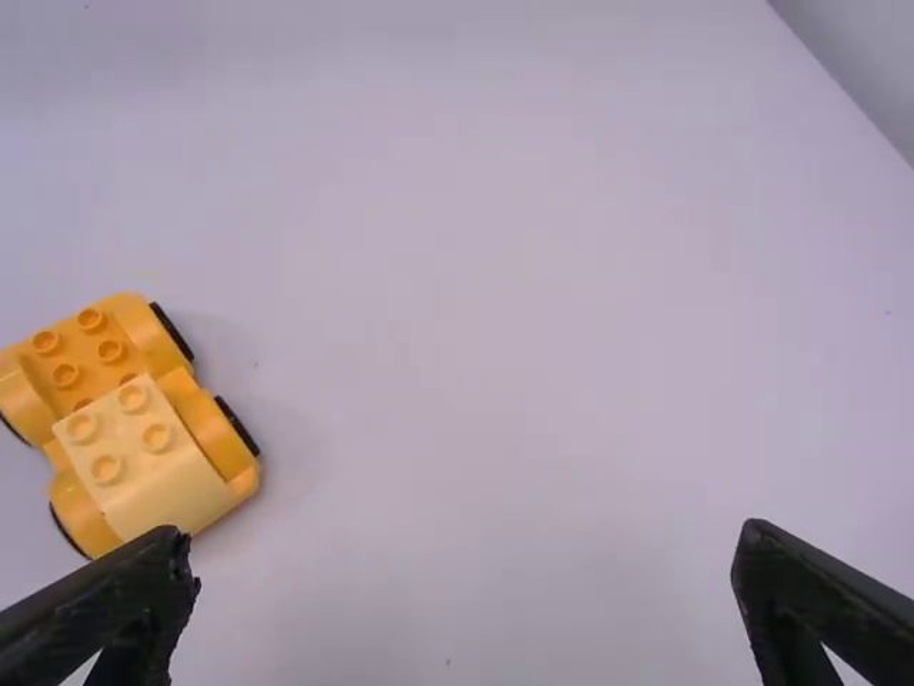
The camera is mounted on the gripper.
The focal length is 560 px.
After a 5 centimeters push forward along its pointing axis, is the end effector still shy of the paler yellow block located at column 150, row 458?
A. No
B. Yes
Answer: B
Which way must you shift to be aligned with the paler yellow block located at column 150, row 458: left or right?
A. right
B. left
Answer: B
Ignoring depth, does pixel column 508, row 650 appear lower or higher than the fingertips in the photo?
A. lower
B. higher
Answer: A
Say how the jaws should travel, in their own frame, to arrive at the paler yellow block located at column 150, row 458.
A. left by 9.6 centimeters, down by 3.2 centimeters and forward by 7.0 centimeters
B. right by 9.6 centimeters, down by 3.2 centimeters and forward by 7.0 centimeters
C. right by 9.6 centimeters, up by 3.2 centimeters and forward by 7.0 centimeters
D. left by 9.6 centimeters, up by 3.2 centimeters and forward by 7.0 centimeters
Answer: A
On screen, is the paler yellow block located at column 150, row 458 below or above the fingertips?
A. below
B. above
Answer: B
